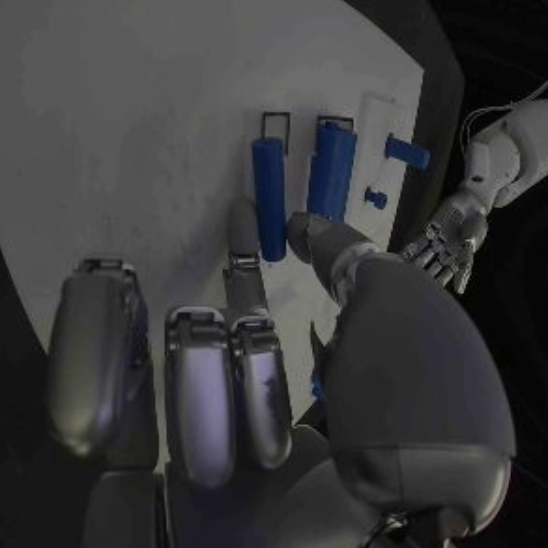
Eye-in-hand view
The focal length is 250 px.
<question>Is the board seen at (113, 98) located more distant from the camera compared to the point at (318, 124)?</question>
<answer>nope</answer>
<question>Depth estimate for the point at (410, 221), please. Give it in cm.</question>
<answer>41.4 cm</answer>
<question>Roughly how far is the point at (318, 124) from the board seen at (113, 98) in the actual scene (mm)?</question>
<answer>105 mm</answer>
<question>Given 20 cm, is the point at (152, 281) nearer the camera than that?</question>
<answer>yep</answer>
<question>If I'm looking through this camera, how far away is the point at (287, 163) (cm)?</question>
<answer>13.7 cm</answer>
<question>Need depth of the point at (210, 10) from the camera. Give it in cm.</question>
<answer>8.7 cm</answer>
